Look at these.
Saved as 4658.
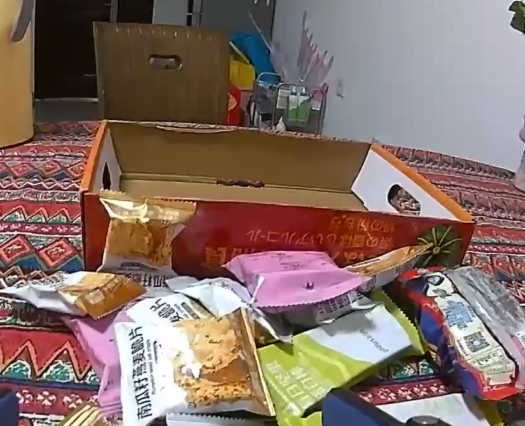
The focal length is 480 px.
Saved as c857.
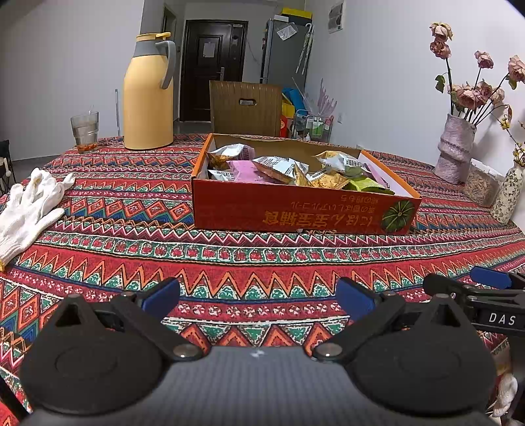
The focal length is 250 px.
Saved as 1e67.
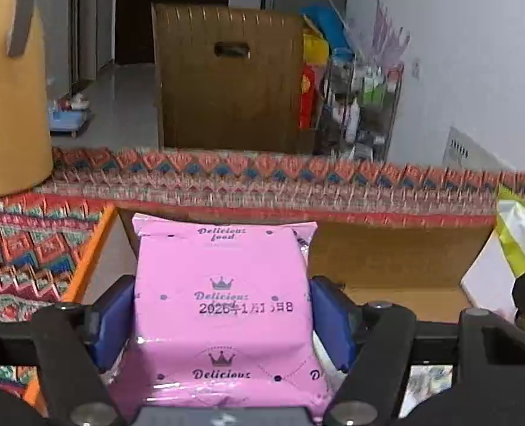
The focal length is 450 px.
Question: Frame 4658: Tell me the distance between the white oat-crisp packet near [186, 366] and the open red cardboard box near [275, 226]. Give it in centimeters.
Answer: 15.3

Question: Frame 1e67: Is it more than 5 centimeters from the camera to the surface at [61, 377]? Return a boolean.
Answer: True

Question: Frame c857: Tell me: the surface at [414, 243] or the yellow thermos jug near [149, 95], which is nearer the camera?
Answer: surface at [414, 243]

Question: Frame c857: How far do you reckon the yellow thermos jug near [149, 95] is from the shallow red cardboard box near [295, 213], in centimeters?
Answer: 47.2

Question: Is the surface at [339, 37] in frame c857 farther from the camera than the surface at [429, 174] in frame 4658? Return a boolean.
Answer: True

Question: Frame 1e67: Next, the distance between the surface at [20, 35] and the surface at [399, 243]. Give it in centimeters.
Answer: 40.2

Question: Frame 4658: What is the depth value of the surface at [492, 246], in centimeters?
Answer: 54.9

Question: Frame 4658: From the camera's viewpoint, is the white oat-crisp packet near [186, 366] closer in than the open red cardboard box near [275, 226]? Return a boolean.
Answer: True

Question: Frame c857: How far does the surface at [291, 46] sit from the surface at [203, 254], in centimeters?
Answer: 318.3

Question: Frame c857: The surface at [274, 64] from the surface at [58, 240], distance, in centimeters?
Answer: 312.4

